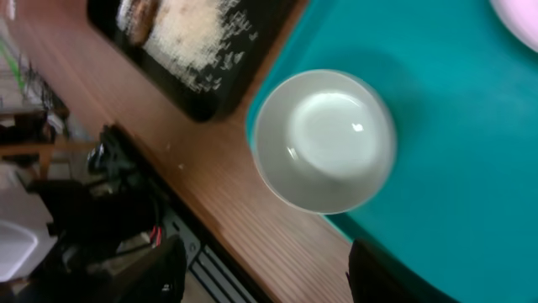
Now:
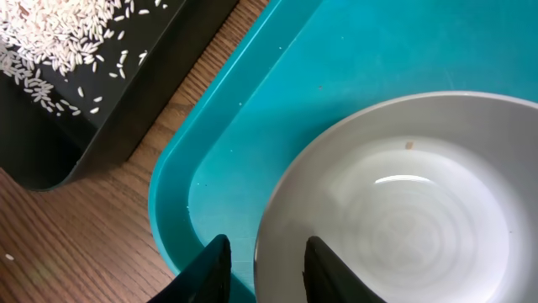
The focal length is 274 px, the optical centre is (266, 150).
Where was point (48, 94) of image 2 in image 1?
[192, 82]
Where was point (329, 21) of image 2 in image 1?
[329, 26]
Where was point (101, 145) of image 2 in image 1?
[224, 102]
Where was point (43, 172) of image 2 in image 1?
[200, 117]
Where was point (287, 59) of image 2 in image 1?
[309, 50]
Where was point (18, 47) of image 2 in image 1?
[177, 60]
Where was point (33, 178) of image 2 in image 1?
[198, 119]
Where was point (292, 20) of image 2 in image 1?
[309, 29]
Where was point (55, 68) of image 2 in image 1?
[195, 68]
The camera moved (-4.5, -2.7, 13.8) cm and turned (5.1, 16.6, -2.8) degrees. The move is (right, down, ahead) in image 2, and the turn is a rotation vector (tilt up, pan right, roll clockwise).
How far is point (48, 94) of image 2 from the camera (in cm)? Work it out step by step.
Match in image 1: (192, 82)
Lens distortion: small
With the camera's turn undone = (192, 82) rotated by (-5.1, -16.6, 2.8) degrees = (103, 94)
Shift in x = 103 − 48 = 55 px
Pixels from centre = 103 − 266 = -163 px
Depth = (focal length × move right − pixels from centre × move ahead) / shift = (274 × (-4.5) − (-163) × 13.8) / 55 = (-1233 − (-2249.4)) / 55 = 1016.4 / 55 = 18.5 cm
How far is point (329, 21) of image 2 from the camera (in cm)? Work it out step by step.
Match in image 1: (329, 26)
Lens distortion: small
With the camera's turn undone = (329, 26) rotated by (-5.1, -16.6, 2.8) degrees = (253, 58)
Shift in x = 253 − 329 = -76 px
Pixels from centre = 253 − 266 = -13 px
Depth = (focal length × move right − pixels from centre × move ahead) / shift = (274 × (-4.5) − (-13) × 13.8) / (-76) = (-1233 − (-179.4)) / (-76) = -1053.6 / (-76) = 13.9 cm
